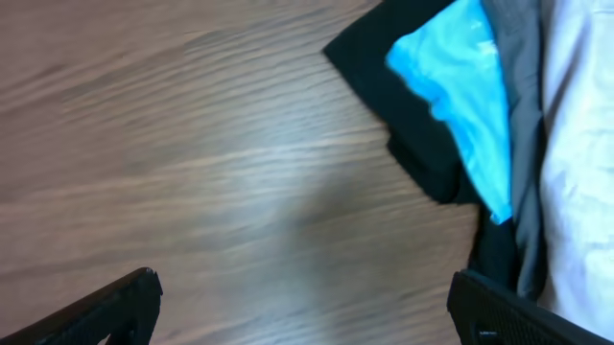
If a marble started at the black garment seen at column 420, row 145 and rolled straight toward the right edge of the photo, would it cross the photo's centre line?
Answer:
no
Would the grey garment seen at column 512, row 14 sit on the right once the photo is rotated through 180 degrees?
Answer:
no
